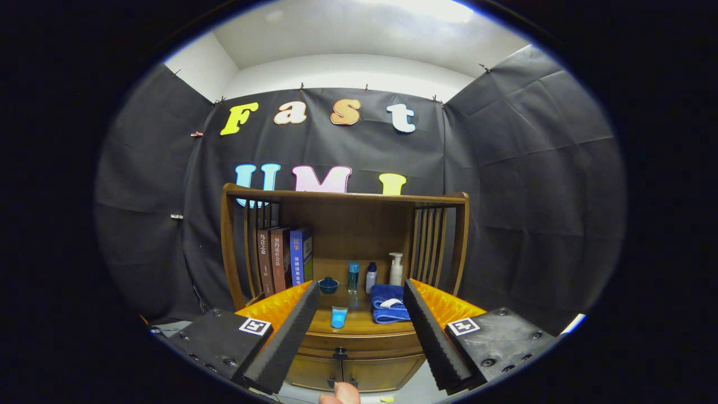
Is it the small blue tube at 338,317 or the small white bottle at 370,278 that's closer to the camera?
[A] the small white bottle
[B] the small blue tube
[B] the small blue tube

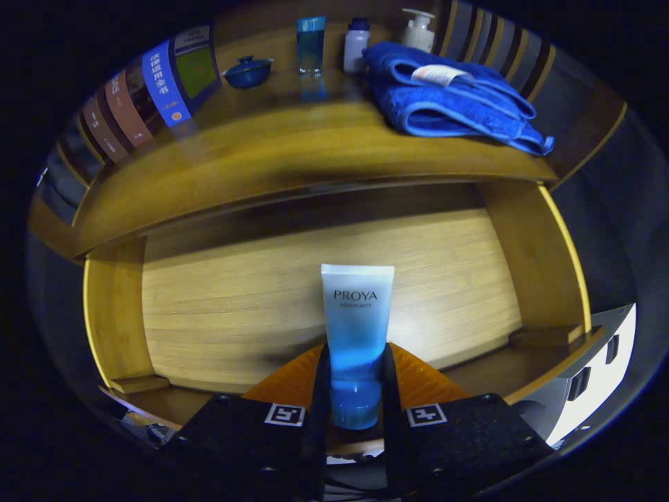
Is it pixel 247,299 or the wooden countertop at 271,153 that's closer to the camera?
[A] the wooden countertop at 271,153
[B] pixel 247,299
[A] the wooden countertop at 271,153

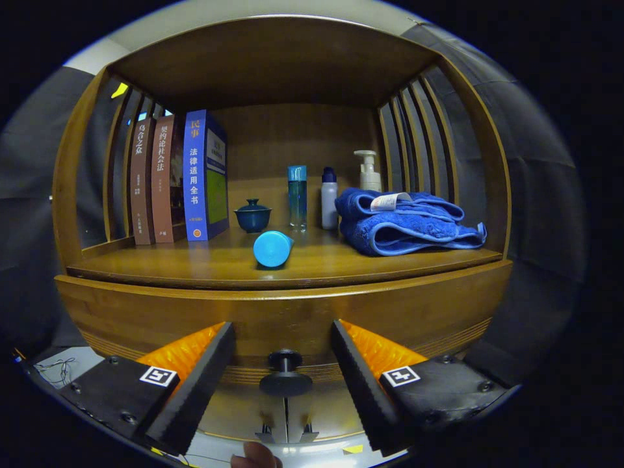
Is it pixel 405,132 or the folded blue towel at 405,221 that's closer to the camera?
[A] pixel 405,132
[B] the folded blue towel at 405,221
[B] the folded blue towel at 405,221

